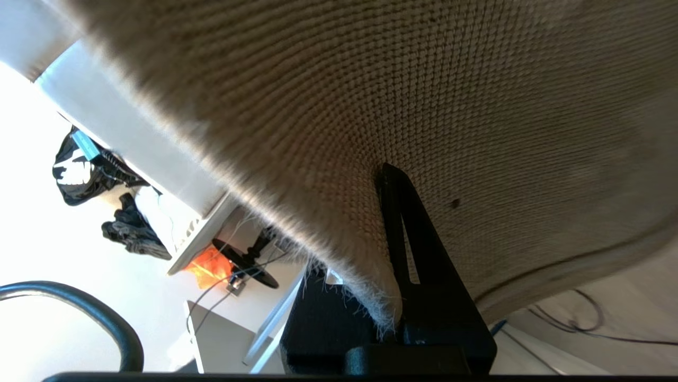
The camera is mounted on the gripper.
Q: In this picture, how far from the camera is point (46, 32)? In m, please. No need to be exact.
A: 1.17 m
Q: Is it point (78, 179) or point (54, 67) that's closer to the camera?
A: point (54, 67)
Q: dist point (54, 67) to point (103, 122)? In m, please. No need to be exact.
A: 0.24 m
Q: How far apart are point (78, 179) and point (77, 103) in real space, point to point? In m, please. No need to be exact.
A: 0.60 m
